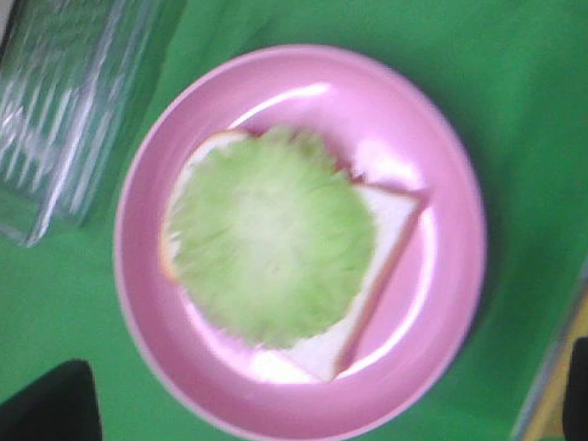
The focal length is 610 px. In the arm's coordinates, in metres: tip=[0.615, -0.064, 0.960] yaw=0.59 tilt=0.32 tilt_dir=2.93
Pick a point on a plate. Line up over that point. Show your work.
Plate: pixel (385, 130)
Going straight down, the gripper lands at: (398, 246)
Offset right in the image ≈ -0.010 m
Offset up in the image ≈ 0.060 m
Image right, in the arm's axes = (cos(yaw), sin(yaw)) = (cos(0.59), sin(0.59)) = (0.831, 0.556)
Image up, in the arm's axes = (-sin(yaw), cos(yaw)) = (-0.556, 0.831)
Move = offset right · image right + offset up · image up = -0.010 · (0.831, 0.556) + 0.060 · (-0.556, 0.831) = (-0.042, 0.044) m
Goal = tip + move = (0.615, -0.064) + (-0.042, 0.044) = (0.573, -0.020) m
Length of the move = √((-0.042)² + 0.044²) = 0.061 m
Lined up to begin with (within 0.02 m)? 0.061 ≥ 0.02, so no
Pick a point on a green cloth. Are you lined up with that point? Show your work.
Green cloth: pixel (547, 63)
Going straight down, the gripper lands at: (398, 246)
Offset right in the image ≈ 0.070 m
Offset up in the image ≈ 0.092 m
Image right, in the arm's axes = (cos(yaw), sin(yaw)) = (cos(0.59), sin(0.59)) = (0.831, 0.556)
Image up, in the arm's axes = (-sin(yaw), cos(yaw)) = (-0.556, 0.831)
Move = offset right · image right + offset up · image up = 0.070 · (0.831, 0.556) + 0.092 · (-0.556, 0.831) = (0.007, 0.115) m
Goal = tip + move = (0.615, -0.064) + (0.007, 0.115) = (0.622, 0.051) m
Length of the move = √(0.007² + 0.115²) = 0.115 m
Lined up (within 0.02 m)? 0.115 ≥ 0.02, so no
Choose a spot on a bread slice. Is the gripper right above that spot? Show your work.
Bread slice: pixel (321, 355)
Going straight down, the gripper lands at: (398, 246)
Offset right in the image ≈ -0.040 m
Offset up in the image ≈ -0.060 m
Image right, in the arm's axes = (cos(yaw), sin(yaw)) = (cos(0.59), sin(0.59)) = (0.831, 0.556)
Image up, in the arm's axes = (-sin(yaw), cos(yaw)) = (-0.556, 0.831)
Move = offset right · image right + offset up · image up = -0.040 · (0.831, 0.556) + (-0.060) · (-0.556, 0.831) = (0.000, -0.072) m
Goal = tip + move = (0.615, -0.064) + (0.000, -0.072) = (0.615, -0.136) m
Length of the move = √(0.000² + (-0.072)²) = 0.072 m
Lined up (within 0.02 m)? 0.072 ≥ 0.02, so no
